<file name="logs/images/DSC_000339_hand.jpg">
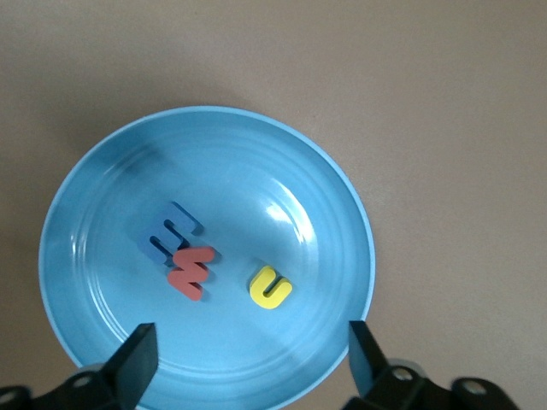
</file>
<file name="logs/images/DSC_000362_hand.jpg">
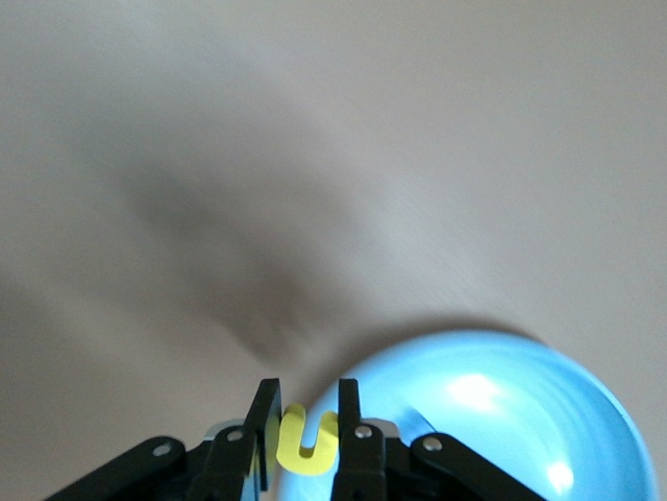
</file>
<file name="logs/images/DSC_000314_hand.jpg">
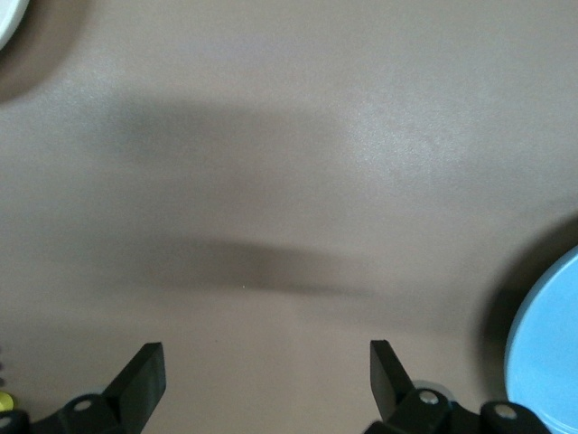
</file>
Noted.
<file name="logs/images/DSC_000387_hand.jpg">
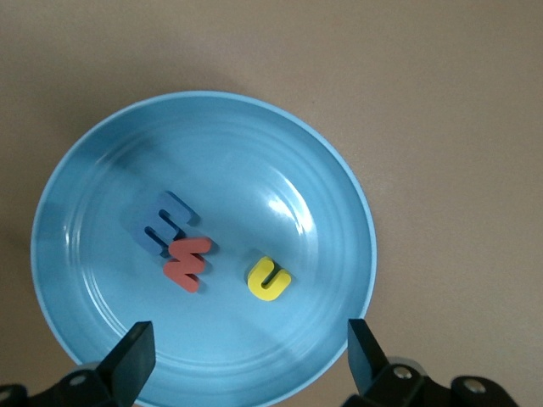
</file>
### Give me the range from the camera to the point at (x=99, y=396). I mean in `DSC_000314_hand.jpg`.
Maybe 0.109 meters.

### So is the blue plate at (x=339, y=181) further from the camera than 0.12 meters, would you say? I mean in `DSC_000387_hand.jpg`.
Yep

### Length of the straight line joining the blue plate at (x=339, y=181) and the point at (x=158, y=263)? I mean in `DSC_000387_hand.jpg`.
Straight line: 0.122 meters.

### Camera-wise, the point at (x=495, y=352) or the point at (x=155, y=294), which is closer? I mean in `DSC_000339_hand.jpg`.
That would be the point at (x=155, y=294).

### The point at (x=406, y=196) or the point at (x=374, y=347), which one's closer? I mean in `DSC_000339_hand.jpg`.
The point at (x=374, y=347), I think.

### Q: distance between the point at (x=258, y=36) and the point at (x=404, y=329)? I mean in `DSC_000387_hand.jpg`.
Somewhere around 0.217 meters.

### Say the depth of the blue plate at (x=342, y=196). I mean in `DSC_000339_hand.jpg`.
Roughly 0.200 meters.

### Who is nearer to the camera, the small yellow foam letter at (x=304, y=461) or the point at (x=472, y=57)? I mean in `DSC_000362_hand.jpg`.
The closer one is the small yellow foam letter at (x=304, y=461).

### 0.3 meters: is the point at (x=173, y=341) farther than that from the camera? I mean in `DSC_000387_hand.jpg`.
Nope

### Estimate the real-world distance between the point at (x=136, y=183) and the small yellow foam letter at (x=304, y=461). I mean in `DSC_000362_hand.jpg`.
Roughly 0.162 meters.

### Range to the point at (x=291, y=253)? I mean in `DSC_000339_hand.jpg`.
Maybe 0.217 meters.

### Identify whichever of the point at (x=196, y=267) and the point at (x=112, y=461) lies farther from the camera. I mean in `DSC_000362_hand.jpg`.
My answer is the point at (x=196, y=267).

